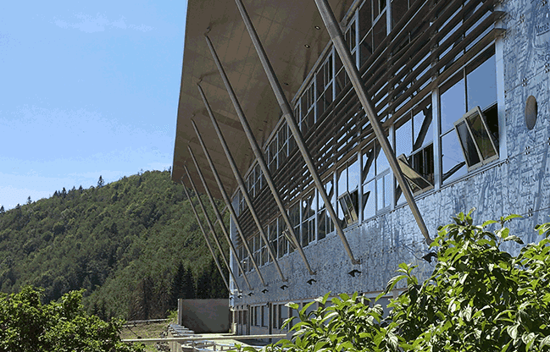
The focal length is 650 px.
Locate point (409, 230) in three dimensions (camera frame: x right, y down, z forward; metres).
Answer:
(2.77, 1.12, 13.32)

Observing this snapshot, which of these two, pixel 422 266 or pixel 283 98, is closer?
pixel 422 266

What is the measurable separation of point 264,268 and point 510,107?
91.3ft

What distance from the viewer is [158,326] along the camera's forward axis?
6114cm

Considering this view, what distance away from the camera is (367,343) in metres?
2.70

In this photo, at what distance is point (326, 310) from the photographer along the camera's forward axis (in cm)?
345

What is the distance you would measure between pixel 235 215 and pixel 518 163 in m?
24.0

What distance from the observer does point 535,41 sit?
8426 mm

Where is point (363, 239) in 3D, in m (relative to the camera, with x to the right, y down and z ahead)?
(2.29, 1.64, 16.91)

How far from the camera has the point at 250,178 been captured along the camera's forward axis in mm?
40078

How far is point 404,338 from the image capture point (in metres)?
3.26

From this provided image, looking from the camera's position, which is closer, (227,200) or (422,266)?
(422,266)

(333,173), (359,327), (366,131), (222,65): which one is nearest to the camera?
(359,327)

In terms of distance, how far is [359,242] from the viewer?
56.5 feet

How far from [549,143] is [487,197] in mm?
1839

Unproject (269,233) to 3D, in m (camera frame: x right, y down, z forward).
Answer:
(-0.26, 3.08, 34.80)

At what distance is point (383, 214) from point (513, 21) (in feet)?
23.3

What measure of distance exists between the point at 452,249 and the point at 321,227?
19166 millimetres

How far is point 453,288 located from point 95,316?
10.4 meters

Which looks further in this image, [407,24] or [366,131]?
[366,131]

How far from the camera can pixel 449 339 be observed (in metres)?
2.97

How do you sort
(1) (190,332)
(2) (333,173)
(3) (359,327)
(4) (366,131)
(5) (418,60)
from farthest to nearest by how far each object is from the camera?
(1) (190,332)
(2) (333,173)
(4) (366,131)
(5) (418,60)
(3) (359,327)

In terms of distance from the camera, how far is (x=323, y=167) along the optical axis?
814 inches
